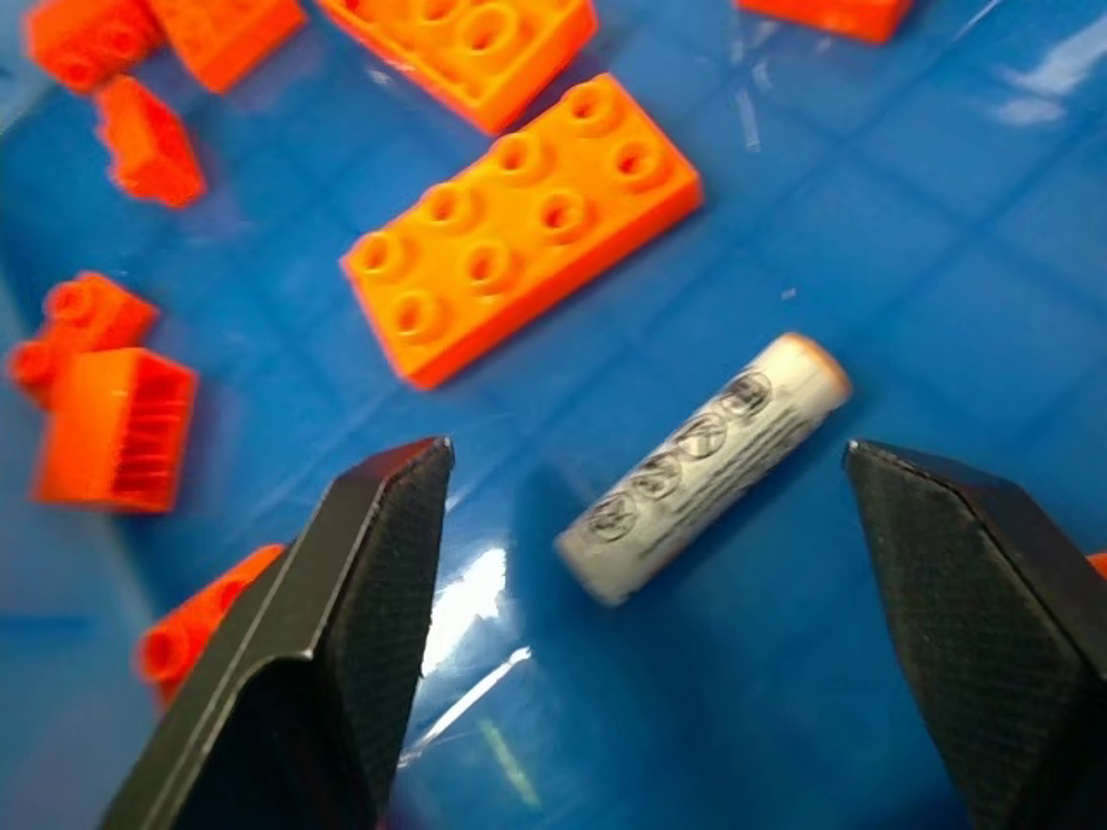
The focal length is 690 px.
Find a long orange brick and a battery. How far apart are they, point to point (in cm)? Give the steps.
Long orange brick: pixel (521, 223), depth: about 12.8 cm
Battery: pixel (704, 464), depth: about 10.4 cm
Difference in the image plane: about 5.2 cm
Depth difference = 12.8 - 10.4 = 2.4 cm
Distance = sqrt(difference in the image plane^2 + depth difference^2) = sqrt(5.2^2 + 2.4^2) = 5.7 cm
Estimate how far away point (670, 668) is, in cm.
10.5
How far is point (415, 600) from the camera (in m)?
0.08
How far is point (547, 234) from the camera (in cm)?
12.2
